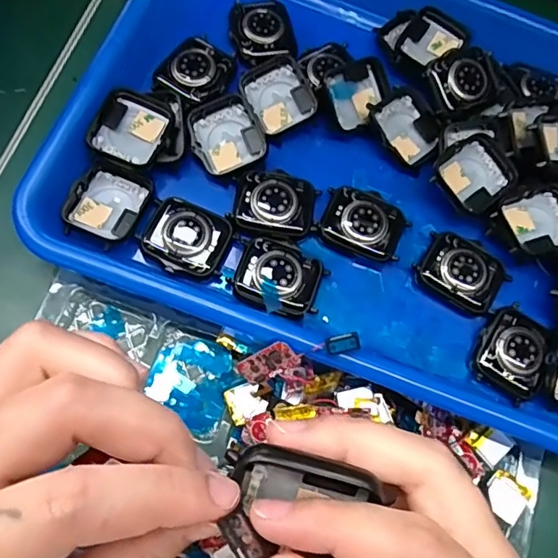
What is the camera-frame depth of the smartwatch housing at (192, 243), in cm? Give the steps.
Edges: (149, 224), (224, 257)
Real size parallel to the image plane ≈ 4.2 cm
Size in the image = √((224 - 149)² + (257 - 224)²) = 82 px
Focal length ≈ 510 px
Distance from the camera = focal length × real size / size in the image = 510 × 4.2 / 82 = 26.1 cm
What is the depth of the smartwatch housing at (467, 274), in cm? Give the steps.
Edges: (426, 250), (496, 296)
Real size parallel to the image plane ≈ 4.5 cm
Size in the image = √((496 - 426)² + (296 - 250)²) = 84 px
Distance from the camera = focal length × real size / size in the image = 510 × 4.5 / 84 = 27.3 cm
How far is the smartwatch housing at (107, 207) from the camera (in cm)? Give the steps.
Edges: (122, 167), (92, 235)
Real size parallel to the image plane ≈ 3.8 cm
Size in the image = √((122 - 92)² + (235 - 167)²) = 74 px
Distance from the camera = focal length × real size / size in the image = 510 × 3.8 / 74 = 26.2 cm
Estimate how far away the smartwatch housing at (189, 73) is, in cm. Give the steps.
Edges: (168, 55), (224, 93)
Real size parallel to the image plane ≈ 3.8 cm
Size in the image = √((224 - 168)² + (93 - 55)²) = 68 px
Distance from the camera = focal length × real size / size in the image = 510 × 3.8 / 68 = 28.5 cm
